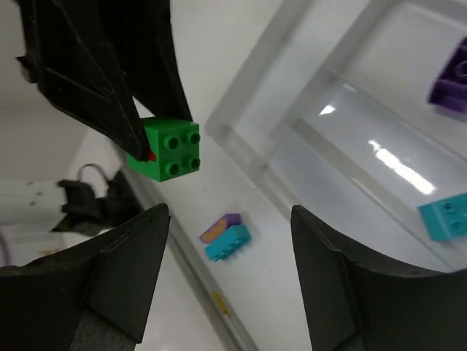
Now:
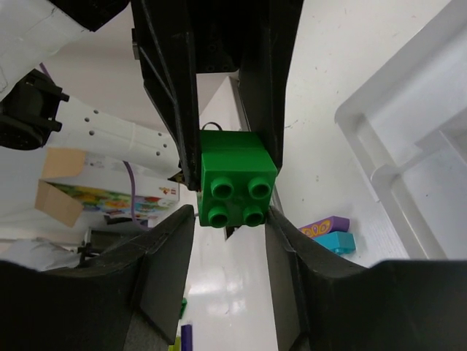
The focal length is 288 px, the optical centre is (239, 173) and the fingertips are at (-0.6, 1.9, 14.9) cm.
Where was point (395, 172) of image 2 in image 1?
[262, 163]
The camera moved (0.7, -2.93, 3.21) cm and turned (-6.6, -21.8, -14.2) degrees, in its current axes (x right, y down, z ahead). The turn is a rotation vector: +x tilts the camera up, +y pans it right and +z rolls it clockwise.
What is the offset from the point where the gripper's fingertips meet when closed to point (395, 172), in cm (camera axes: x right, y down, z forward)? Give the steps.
In image 1: (262, 163)
Lens distortion: small
Without the rotation = (262, 163) rotated by (6.6, 21.8, 14.2) degrees = (388, 148)
Shift in y = 148 − 172 = -24 px
Pixels from centre = 148 − 173 = -25 px
Depth = (focal length × move down − pixels from centre × move ahead) ÷ shift = (288 × (-2.93) − (-25) × 3.21) ÷ (-24) = (-843.84 − (-80.25)) ÷ (-24) = -763.59 ÷ (-24) = 31.8 cm
Right of the camera = (x − centre x) × depth ÷ focal length = (395 − 239) × 31.8 ÷ 288 = 17.2 cm
Down from the camera = (y − centre y) × depth ÷ focal length = (172 − 173) × 31.8 ÷ 288 = -0.1 cm
Offset = (right, down, depth) − fingertips = (17.2, -0.1, 31.8) − (-0.6, 1.9, 14.9) = (17.8, -2.0, 16.9) cm
Between the fingers? no
